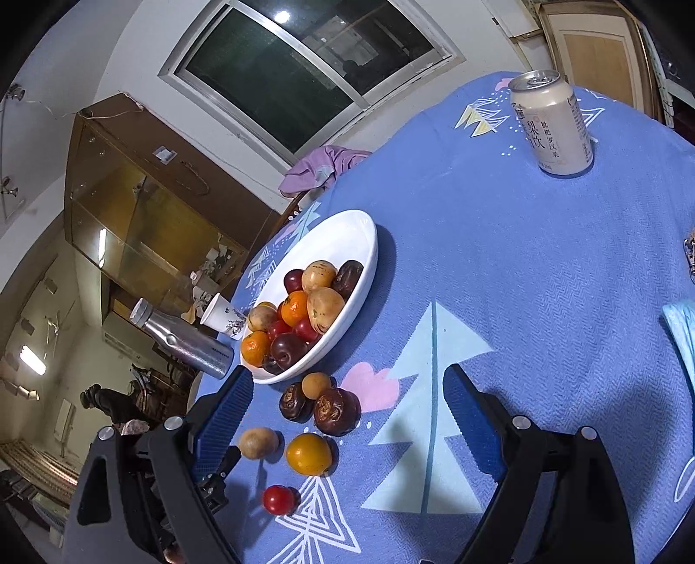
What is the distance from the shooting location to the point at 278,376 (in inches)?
9.73

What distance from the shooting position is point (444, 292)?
213 millimetres

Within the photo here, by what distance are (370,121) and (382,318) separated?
4.111 feet

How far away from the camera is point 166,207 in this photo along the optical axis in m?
1.115

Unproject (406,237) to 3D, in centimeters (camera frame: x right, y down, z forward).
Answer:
(6.4, -6.5, 29.1)

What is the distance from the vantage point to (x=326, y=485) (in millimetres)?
182

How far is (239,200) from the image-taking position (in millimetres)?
1346

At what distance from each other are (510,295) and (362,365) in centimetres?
13.8

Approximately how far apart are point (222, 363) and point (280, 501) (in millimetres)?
341

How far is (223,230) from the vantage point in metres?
1.190

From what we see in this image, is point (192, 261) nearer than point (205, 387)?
No

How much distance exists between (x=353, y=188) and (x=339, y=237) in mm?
170

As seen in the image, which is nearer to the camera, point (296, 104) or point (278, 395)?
point (278, 395)

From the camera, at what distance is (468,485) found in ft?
0.373

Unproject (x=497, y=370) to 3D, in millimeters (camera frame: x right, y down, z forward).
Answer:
(93, 47, 146)

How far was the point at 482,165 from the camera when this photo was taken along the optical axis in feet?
0.848

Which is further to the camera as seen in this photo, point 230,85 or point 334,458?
point 230,85

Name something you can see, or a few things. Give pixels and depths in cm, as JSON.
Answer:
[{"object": "orange fruit", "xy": [309, 454], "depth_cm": 17.9}, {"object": "small red fruit", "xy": [278, 499], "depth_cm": 17.6}]
